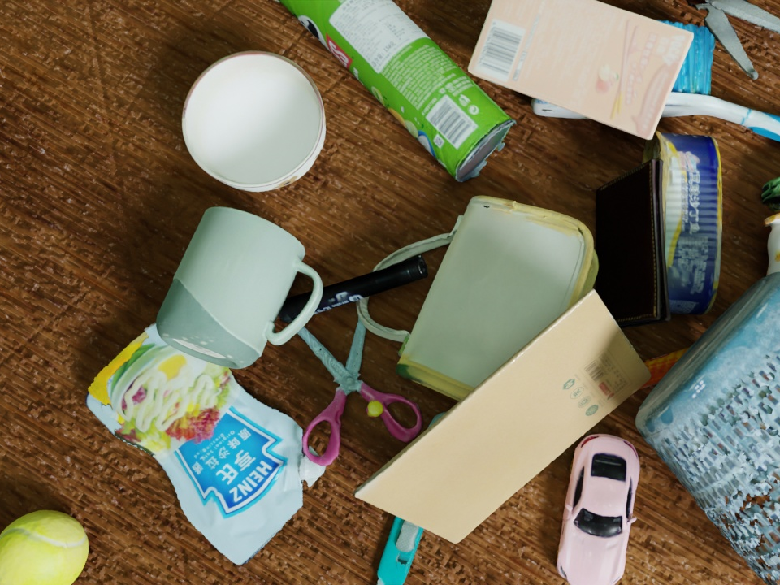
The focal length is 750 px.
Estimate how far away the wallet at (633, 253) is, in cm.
58.7
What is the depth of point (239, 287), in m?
0.54
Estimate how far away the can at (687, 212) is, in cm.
59.9
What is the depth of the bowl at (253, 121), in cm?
62.1
